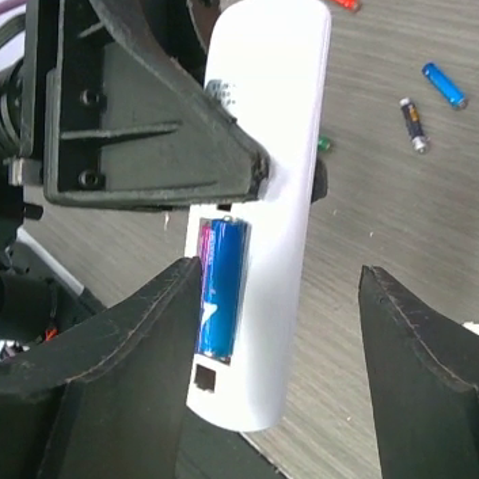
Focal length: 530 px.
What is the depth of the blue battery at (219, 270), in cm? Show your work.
True size ≈ 4.2 cm
Edges: (210, 355), (225, 219)
Size in the image = √((225 − 210)² + (355 − 219)²) = 137 px
Depth = focal length × true size ÷ size in the image = 530 × 4.2 ÷ 137 = 16.2 cm
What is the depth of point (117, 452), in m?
0.078
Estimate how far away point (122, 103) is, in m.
0.187
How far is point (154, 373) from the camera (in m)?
0.099
